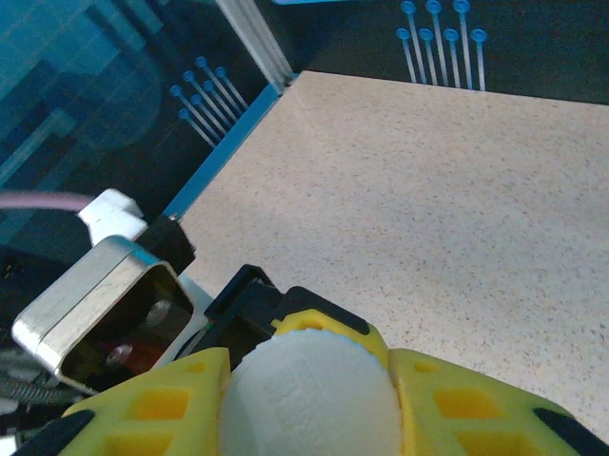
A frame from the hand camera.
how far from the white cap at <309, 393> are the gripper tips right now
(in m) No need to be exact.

0.02

